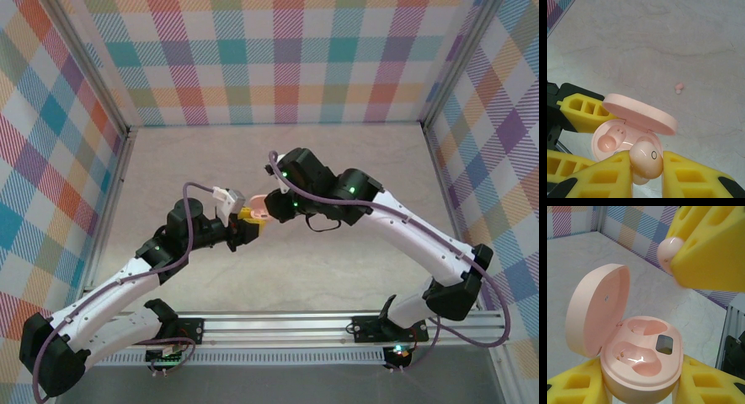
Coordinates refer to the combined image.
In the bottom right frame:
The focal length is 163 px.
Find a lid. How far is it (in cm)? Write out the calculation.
Location: (598, 316)
Endpoints: (581, 354), (611, 263)
Apparent size = √((611 − 581)² + (354 − 263)²) = 96 px
Actual size ≈ 4.4 cm
Distance from the camera = focal length × actual size ÷ apparent size = 163 × 4.4 ÷ 96 = 7.5 cm
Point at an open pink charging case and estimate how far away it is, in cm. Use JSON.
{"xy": [642, 356], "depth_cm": 8.0}
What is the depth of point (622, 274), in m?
0.094
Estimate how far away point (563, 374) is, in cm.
7.4
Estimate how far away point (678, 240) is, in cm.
7.6
